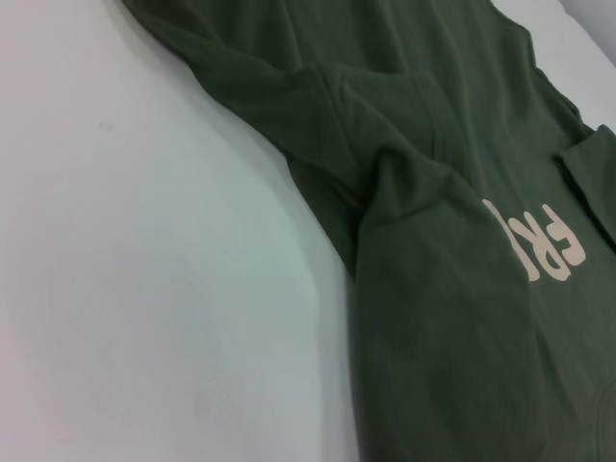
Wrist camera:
Tell me how far into the scene the point at column 208, row 420 sits, measured from the camera.

approximately 18.0 centimetres

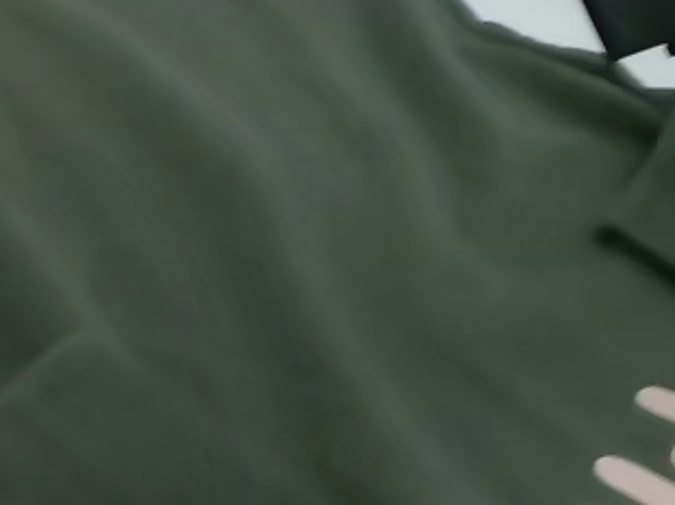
Tell me how far into the scene the point at column 199, row 247 sits, measured from the camera.

approximately 35.5 centimetres

